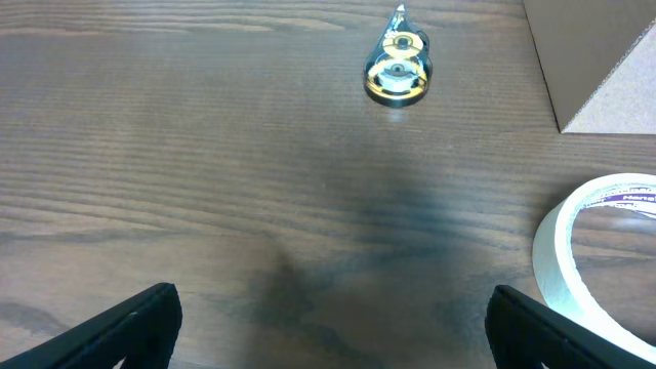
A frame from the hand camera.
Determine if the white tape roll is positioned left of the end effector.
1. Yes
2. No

2

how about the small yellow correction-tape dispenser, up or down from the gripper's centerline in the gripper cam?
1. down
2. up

2

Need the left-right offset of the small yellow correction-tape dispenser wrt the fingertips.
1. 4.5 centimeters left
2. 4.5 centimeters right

2

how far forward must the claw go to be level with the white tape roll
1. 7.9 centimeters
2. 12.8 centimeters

1

